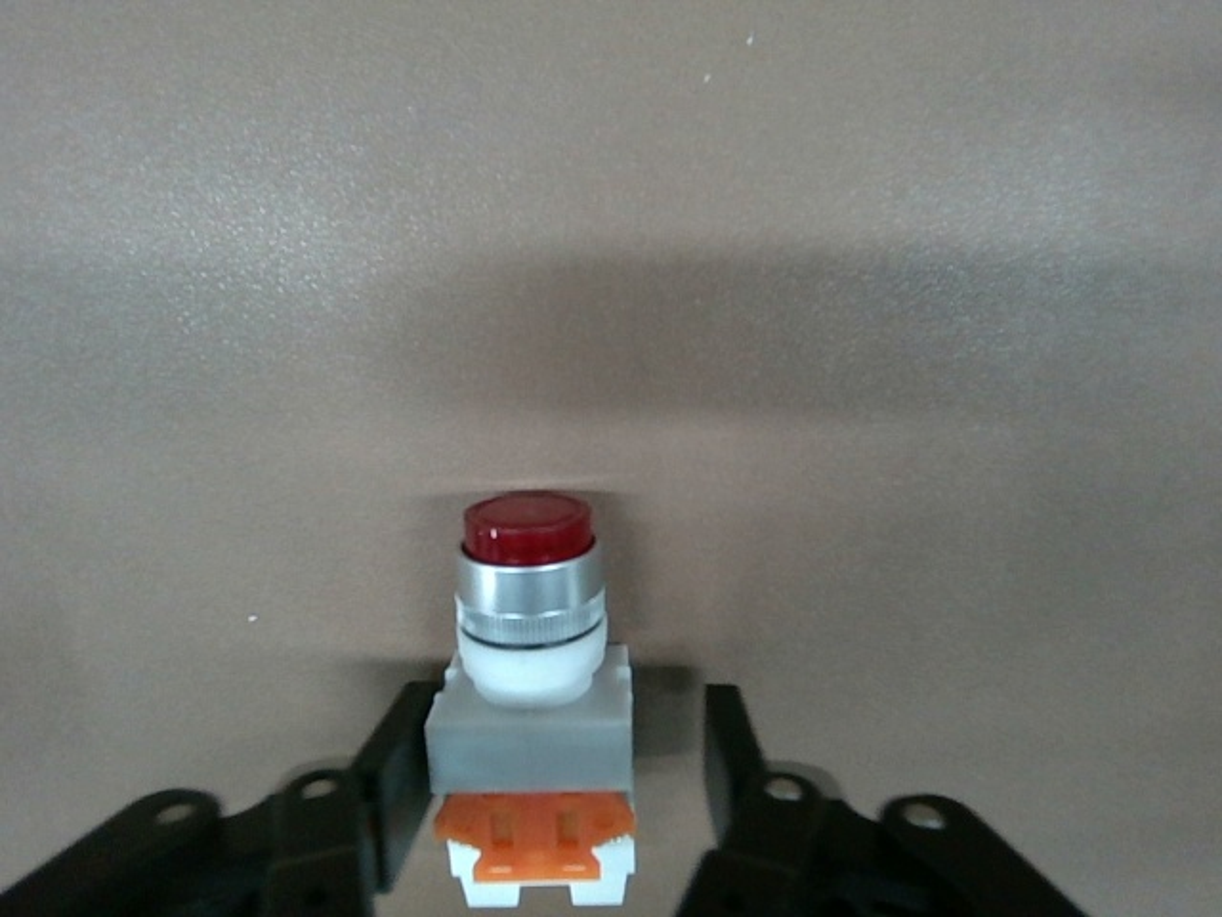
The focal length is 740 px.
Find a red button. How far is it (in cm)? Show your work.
Pixel: (527, 526)
Edges: (464, 528), (590, 528)
Size in pixels = 590 − 464 = 126 px
Physical size ≈ 2.2 cm
Depth = focal length × physical size ÷ size in pixels = 740 × 2.2 ÷ 126 = 12.9 cm
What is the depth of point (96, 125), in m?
0.13
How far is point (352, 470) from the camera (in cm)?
14.7
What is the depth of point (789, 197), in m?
0.14
